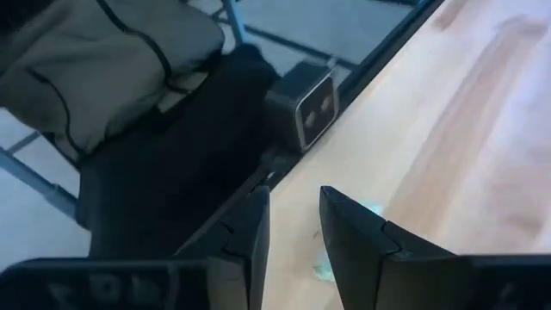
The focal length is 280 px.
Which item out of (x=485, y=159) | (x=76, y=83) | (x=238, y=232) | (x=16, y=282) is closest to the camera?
(x=16, y=282)

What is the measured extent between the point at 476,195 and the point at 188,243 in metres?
0.182

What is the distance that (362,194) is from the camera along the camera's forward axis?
186 millimetres

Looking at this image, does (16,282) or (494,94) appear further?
(494,94)

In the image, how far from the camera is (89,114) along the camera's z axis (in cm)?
37.9

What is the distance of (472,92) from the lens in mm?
226

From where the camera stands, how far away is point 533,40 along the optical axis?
254 mm

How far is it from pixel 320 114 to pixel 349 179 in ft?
0.159

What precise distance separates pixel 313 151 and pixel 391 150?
56mm

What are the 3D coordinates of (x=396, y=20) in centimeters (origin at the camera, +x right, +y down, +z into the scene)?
(13.4, -14.6, 30.6)

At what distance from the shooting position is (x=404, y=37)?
0.932ft

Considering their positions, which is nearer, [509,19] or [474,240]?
[474,240]

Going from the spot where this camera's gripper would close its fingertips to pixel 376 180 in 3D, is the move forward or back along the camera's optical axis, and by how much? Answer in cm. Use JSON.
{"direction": "forward", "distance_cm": 8.1}

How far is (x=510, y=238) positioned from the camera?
6.17 inches

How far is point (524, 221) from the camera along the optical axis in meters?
0.161

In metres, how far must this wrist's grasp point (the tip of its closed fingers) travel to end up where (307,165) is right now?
0.097

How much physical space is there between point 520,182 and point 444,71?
0.375 ft

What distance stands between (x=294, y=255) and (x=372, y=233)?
0.107m

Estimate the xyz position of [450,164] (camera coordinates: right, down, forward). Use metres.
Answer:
(0.120, 0.008, 0.190)

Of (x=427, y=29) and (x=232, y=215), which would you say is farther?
(x=427, y=29)

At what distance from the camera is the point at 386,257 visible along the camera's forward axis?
6.0 centimetres

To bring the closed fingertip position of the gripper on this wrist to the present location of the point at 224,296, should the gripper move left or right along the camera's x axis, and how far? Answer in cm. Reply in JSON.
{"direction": "left", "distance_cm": 1.7}

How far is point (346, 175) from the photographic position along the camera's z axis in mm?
196

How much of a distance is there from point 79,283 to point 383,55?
0.956ft

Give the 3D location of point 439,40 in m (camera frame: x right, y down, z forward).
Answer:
(0.162, -0.111, 0.273)

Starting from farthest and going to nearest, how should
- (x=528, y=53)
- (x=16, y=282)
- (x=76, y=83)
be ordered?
(x=76, y=83), (x=528, y=53), (x=16, y=282)

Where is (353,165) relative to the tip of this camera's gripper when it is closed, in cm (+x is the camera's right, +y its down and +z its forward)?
(4.5, -1.0, 9.0)
